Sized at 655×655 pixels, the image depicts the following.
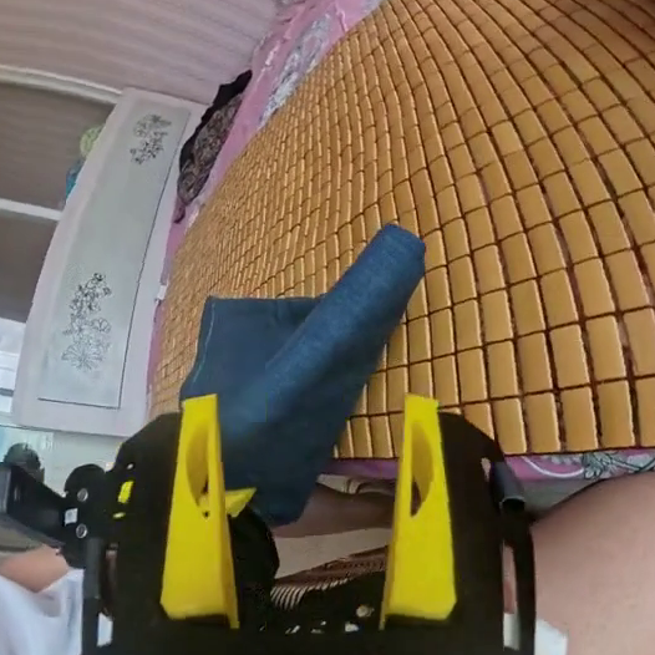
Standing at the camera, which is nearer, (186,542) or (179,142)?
(186,542)

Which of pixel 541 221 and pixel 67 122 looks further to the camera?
pixel 67 122

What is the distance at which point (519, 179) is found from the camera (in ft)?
0.739

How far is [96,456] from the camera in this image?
3.434 ft

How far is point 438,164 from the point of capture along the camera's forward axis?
11.49 inches

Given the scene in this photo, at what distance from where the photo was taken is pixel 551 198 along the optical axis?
7.99 inches

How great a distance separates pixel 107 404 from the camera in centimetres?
108.6

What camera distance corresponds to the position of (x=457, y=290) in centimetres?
24.7

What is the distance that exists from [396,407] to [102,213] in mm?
1532

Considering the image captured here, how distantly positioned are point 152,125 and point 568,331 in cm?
199.0

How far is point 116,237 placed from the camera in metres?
1.283

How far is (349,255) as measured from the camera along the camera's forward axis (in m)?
0.369

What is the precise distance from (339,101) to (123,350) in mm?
1115

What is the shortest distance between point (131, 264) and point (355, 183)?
121.1cm

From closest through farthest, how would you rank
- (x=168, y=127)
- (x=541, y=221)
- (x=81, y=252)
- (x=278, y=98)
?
(x=541, y=221)
(x=278, y=98)
(x=81, y=252)
(x=168, y=127)

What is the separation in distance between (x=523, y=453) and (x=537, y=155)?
0.208m

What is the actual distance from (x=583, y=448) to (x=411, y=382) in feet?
0.435

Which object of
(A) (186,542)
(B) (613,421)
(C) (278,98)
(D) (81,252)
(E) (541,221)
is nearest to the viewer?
(A) (186,542)

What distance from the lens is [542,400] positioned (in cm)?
17.8

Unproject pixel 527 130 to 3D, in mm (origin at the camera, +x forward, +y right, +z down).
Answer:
(227, 153, -158)

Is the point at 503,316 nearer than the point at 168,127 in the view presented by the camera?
Yes

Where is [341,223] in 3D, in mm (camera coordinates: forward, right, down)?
(396, 16, -119)

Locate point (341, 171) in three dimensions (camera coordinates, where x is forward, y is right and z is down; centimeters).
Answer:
(43.5, 1.9, -20.3)
